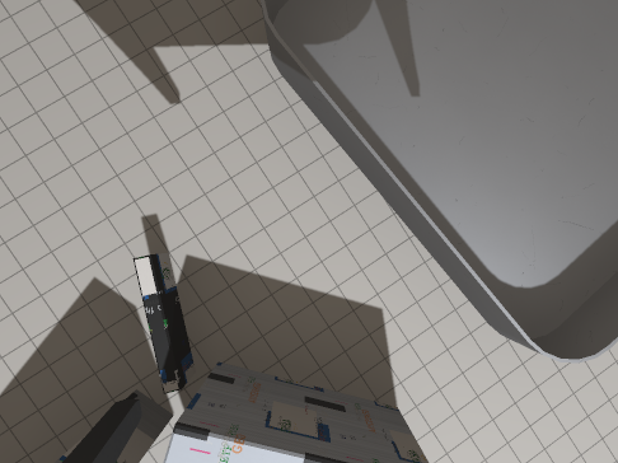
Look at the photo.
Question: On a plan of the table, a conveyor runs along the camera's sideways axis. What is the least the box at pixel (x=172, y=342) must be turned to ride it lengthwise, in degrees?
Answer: Around 77 deg.

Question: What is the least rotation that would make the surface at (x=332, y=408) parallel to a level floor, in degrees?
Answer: Around 90 deg.

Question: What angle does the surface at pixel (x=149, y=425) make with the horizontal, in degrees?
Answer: Around 90 deg.

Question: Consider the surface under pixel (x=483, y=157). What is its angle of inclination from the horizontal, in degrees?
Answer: Around 0 deg.

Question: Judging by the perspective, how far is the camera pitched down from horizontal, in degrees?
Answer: Around 89 deg.

